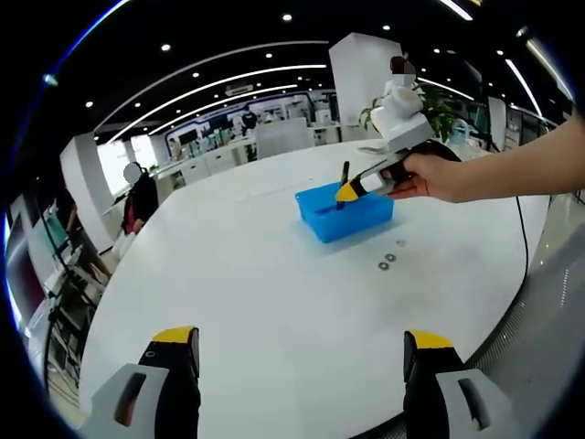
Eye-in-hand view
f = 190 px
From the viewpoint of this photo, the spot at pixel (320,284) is 25.7 cm away.
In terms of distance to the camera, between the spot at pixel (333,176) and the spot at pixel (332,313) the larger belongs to the spot at pixel (333,176).
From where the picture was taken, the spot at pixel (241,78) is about 353.0 cm away.
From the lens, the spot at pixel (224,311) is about 24.2 cm away.
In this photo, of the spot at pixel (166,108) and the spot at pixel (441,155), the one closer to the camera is the spot at pixel (441,155).
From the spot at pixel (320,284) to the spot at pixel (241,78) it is 548.8 cm.
